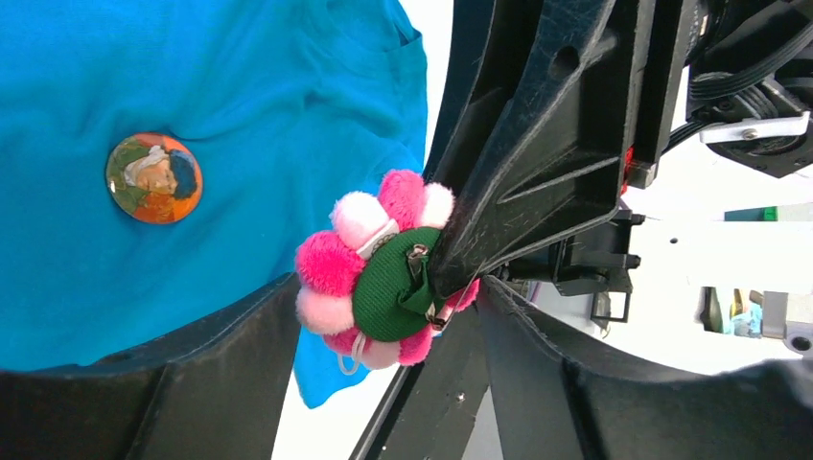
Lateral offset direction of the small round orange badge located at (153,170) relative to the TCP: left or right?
I'm going with left.
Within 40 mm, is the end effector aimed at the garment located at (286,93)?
No
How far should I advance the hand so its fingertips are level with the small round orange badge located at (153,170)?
6.4 cm in the pointing direction.
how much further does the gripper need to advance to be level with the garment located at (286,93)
13.9 cm in the pointing direction.
